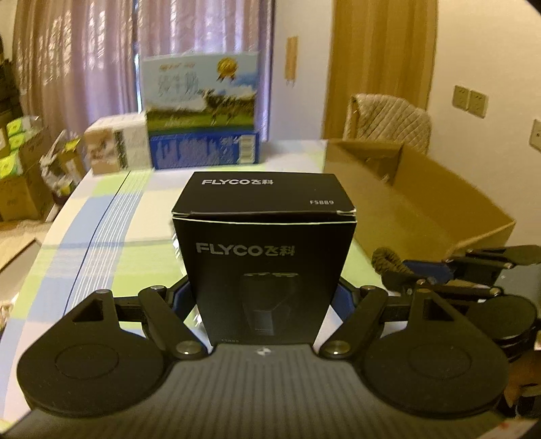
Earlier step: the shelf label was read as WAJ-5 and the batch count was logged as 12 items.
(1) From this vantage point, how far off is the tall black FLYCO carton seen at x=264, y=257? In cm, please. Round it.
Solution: 10 cm
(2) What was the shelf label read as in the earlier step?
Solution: WAJ-5
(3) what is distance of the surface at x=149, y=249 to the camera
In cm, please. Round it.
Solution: 38 cm
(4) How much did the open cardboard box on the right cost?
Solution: The photo can't tell us what that box cost.
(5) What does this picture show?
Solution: A black gripper is at a black FLYCO box over a pale table, with more boxes and a curtain in the background and another robotic arm at the right.
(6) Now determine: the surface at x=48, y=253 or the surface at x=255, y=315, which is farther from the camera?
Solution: the surface at x=48, y=253
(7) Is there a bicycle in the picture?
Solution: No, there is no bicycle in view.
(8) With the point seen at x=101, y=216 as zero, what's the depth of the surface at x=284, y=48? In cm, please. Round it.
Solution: 66 cm
